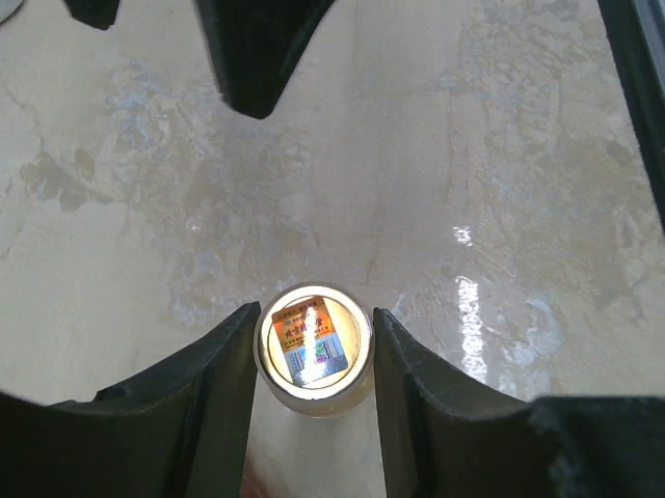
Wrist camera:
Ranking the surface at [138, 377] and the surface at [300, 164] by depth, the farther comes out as the surface at [300, 164].
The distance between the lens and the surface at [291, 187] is 10 in.
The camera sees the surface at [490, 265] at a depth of 9 in.
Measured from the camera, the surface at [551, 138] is 10 in away.
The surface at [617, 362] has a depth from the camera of 9 in.
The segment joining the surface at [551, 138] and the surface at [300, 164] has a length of 7 in.
